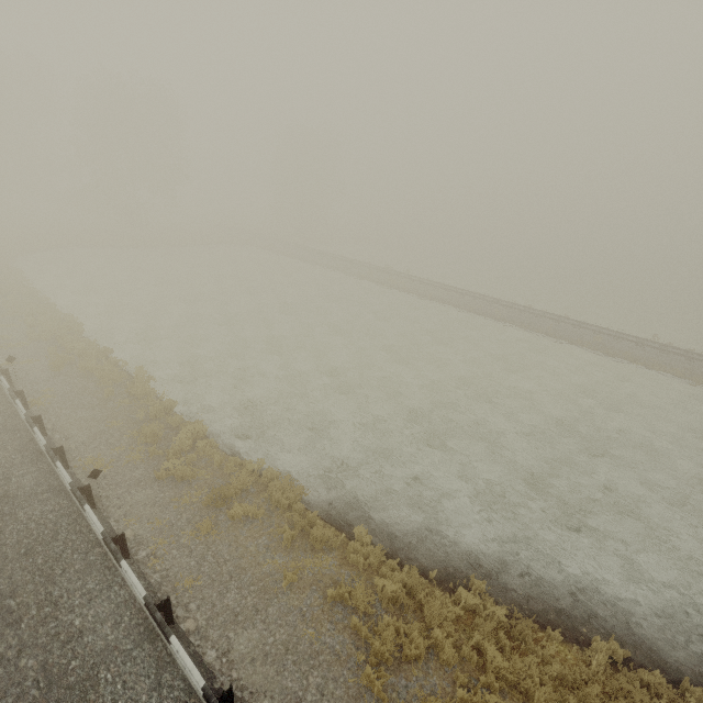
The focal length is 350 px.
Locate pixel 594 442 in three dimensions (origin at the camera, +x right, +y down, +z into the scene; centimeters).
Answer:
(1092, 407, 1577)

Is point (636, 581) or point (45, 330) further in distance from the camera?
point (45, 330)

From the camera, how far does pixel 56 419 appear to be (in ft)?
40.2

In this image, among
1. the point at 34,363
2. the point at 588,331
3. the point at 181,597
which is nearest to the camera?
the point at 181,597

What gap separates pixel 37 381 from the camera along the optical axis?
14.1 meters

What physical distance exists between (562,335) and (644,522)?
18.4 m

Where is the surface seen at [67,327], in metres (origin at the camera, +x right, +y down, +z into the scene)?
(-14.23, -1.18, 17.61)

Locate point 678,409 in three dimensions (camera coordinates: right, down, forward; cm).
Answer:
(1832, 323, 1970)

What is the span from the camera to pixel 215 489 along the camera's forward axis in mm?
9531

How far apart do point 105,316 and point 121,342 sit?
4.46 metres

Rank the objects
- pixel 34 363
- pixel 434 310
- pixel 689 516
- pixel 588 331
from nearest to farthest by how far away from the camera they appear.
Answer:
pixel 689 516 → pixel 34 363 → pixel 588 331 → pixel 434 310

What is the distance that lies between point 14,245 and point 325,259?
97.1ft

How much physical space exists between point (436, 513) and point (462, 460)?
321cm

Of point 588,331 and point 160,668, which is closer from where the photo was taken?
point 160,668

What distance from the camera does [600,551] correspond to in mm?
10453

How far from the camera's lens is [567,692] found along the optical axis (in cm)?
680

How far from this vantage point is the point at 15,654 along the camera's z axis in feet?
20.5
